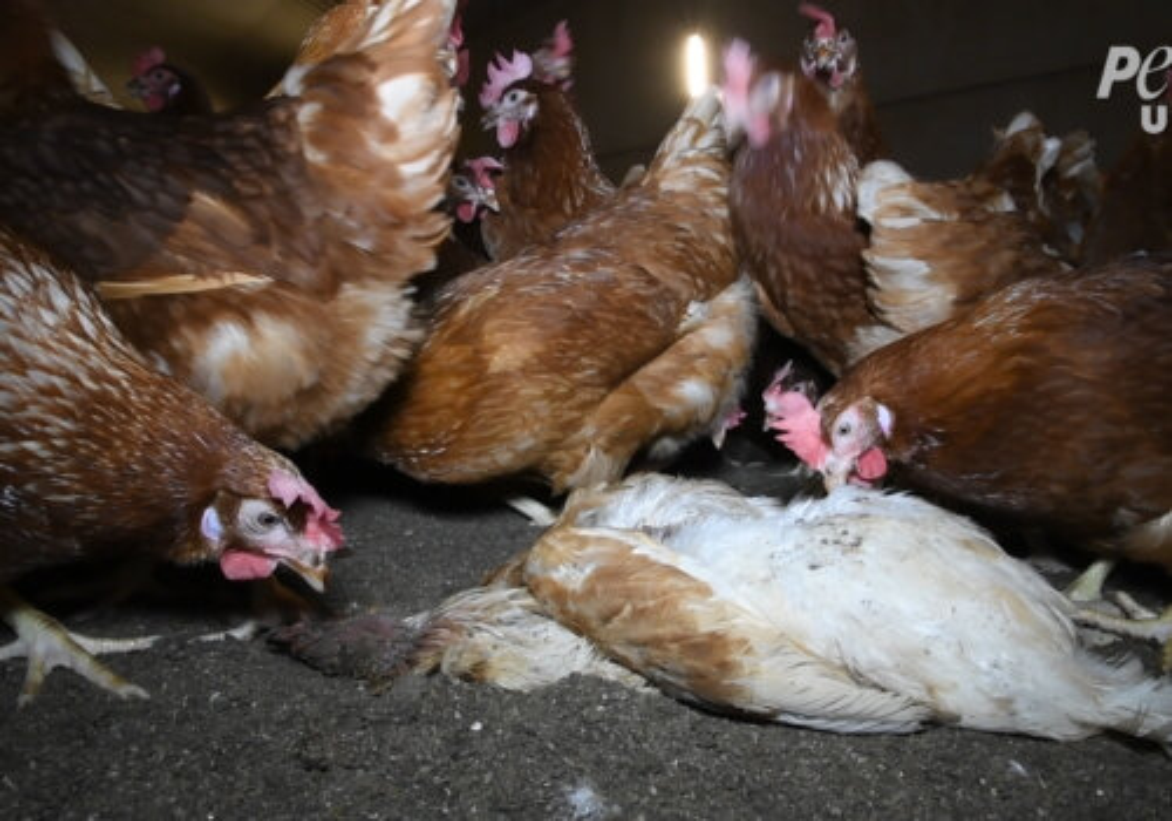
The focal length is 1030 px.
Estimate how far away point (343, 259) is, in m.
0.517
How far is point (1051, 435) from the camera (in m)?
0.487
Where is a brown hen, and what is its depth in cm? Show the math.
Pixel: (587, 338)
Endpoints: (413, 475), (727, 221)
Span in pixels = √((727 - 413)² + (475 - 221)²) = 404 px
Actual span ≈ 25.0 cm
Distance from the camera = focal length × actual span / span in pixels = 1030 × 25.0 / 404 = 63.7 cm
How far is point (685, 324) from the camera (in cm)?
67.2
